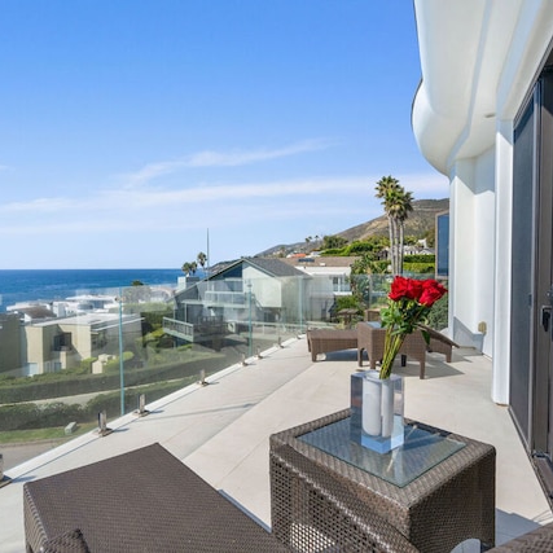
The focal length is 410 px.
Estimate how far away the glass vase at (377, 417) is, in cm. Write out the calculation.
Edge pixels: (377, 370), (379, 453)
Physical span: about 35.1 cm
Span in the image = sqrt((379 - 377)^2 + (453 - 370)^2) = 83 px
Distance = focal length * physical span / span in the image = 410 * 35.1 / 83 = 173.4 cm
